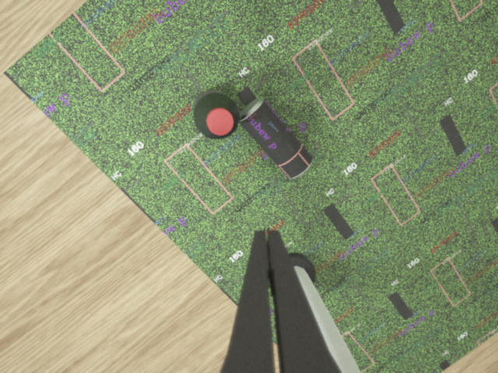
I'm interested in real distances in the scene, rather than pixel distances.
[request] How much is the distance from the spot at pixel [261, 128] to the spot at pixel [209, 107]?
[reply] 122 millimeters
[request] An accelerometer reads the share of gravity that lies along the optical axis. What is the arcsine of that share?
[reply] 69 degrees
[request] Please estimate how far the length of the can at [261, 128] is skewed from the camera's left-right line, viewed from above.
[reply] 49 degrees
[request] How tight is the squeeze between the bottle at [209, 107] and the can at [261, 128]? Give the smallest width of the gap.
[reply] 11 millimeters
